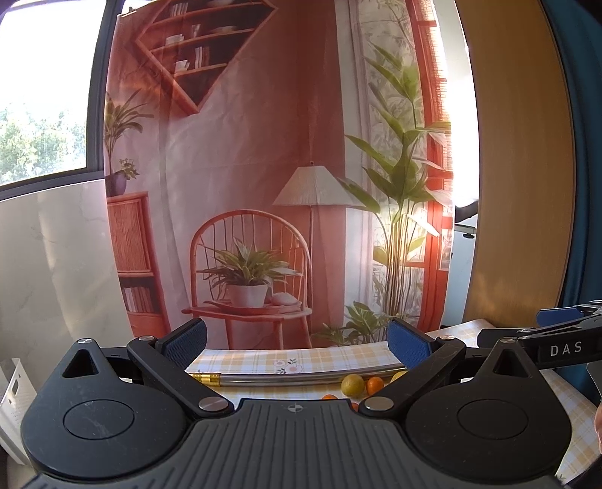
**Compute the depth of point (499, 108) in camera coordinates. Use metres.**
It's roughly 0.630 m from the lens.

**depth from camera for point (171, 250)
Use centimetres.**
Its depth is about 106.2 cm.

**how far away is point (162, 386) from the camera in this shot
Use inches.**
About 2.6 in.

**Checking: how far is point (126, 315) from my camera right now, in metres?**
Around 1.336 m.

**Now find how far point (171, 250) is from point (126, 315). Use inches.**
Estimated: 24.8 in.

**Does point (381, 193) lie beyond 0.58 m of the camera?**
Yes

